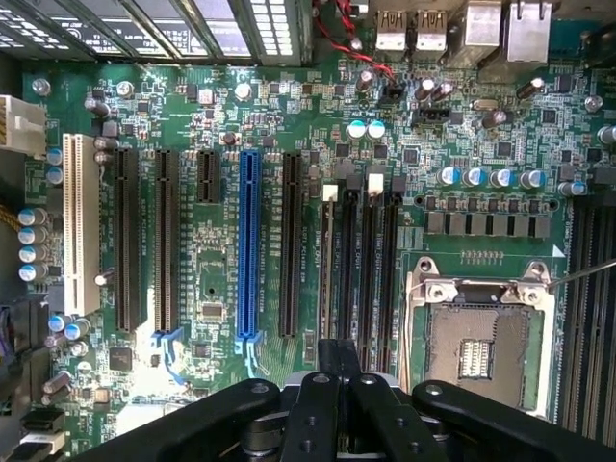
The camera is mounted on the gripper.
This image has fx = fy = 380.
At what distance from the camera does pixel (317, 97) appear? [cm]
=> 18.4 centimeters
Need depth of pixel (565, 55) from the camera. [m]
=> 0.179 meters
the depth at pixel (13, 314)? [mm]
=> 170 millimeters
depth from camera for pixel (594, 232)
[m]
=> 0.182 meters
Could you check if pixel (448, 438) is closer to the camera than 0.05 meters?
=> no
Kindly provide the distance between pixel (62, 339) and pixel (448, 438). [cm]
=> 18.3 centimeters
